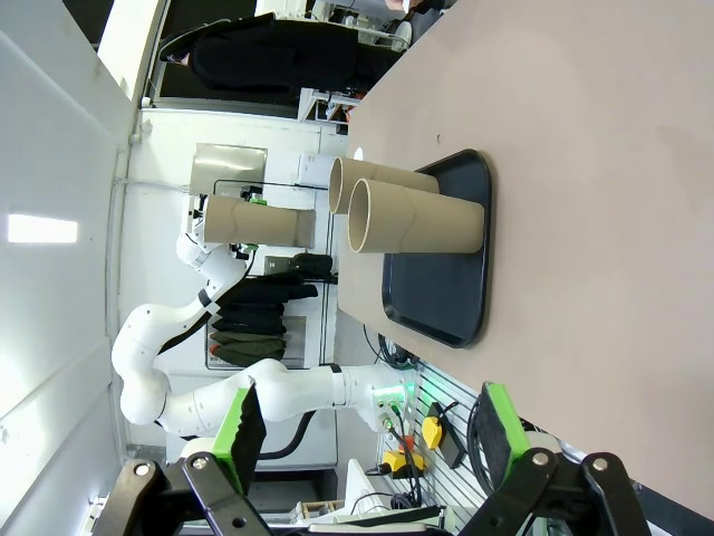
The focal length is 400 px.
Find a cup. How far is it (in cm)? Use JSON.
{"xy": [393, 218], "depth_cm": 43.2}
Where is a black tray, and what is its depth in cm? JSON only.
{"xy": [432, 290], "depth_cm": 61.9}
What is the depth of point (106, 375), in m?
3.499
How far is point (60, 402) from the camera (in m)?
2.472
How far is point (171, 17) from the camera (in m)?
3.870
